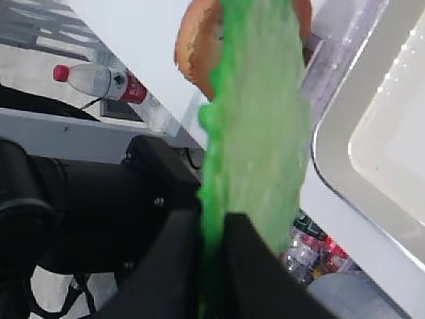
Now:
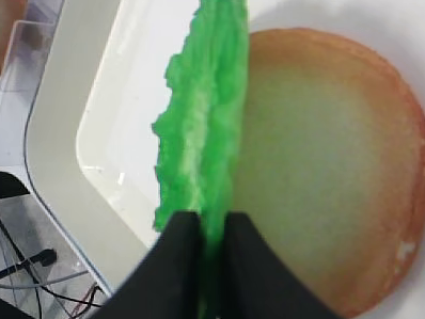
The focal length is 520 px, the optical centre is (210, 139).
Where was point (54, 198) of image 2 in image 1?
[340, 187]
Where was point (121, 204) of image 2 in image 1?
[400, 196]
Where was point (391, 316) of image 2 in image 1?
out of view
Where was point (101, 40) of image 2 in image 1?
[390, 57]
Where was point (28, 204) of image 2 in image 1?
hidden
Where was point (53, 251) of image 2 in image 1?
hidden
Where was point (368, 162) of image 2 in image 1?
out of view
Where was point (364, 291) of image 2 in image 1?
out of view
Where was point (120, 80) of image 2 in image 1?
[406, 91]
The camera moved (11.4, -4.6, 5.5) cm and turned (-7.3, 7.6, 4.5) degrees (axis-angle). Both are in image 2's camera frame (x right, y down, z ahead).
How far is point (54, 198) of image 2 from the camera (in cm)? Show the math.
Same point in image 1: (340, 187)
Lens distortion: small
Without the rotation = (340, 187) rotated by (7.3, -7.6, -4.5) degrees = (269, 113)
Disparity in x = 269 - 54 = 215 px
Pixels from centre = 269 - 210 = 59 px
Depth = (focal length * move right - pixels from centre * move ahead) / disparity = (520 * 11.4 - 59 * 5.5) / 215 = (5928 - 324.5) / 215 = 5603.5 / 215 = 26.1 cm
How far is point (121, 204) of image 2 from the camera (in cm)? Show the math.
Same point in image 1: (400, 196)
Lens distortion: small
Without the rotation = (400, 196) rotated by (7.3, -7.6, -4.5) degrees = (326, 117)
Disparity in x = 326 - 121 = 205 px
Pixels from centre = 326 - 210 = 116 px
Depth = (focal length * move right - pixels from centre * move ahead) / disparity = (520 * 11.4 - 116 * 5.5) / 205 = (5928 - 638) / 205 = 5290 / 205 = 25.8 cm
